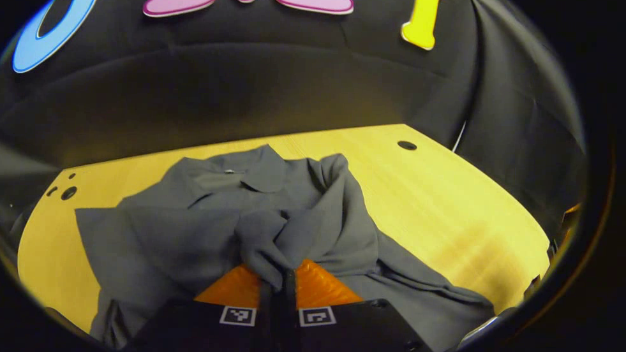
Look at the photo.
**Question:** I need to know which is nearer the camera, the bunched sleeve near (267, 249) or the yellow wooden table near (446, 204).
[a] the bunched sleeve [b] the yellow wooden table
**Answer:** a

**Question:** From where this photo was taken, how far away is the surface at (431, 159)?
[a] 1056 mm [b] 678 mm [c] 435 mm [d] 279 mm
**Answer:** c

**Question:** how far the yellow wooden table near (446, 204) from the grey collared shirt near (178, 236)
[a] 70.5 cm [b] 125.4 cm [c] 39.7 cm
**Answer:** c

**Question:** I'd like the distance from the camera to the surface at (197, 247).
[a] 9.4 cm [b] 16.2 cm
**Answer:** b

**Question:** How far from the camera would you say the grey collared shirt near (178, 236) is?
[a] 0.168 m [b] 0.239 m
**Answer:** a

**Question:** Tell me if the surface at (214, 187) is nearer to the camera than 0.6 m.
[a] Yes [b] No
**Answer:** a

